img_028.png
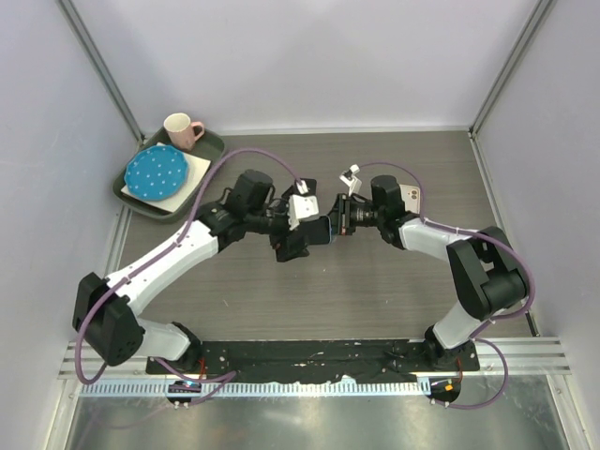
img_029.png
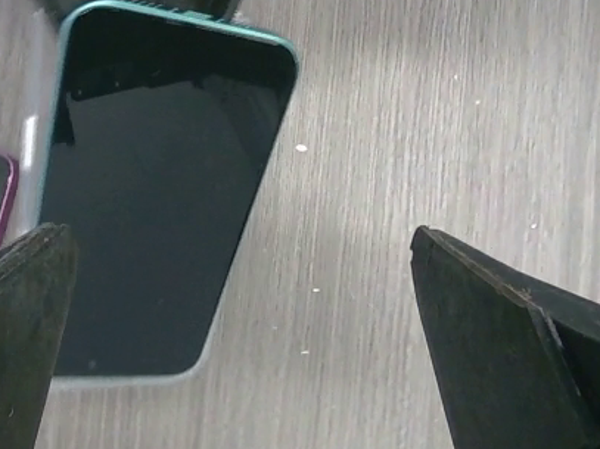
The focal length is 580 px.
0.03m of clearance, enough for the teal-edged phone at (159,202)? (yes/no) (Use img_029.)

no

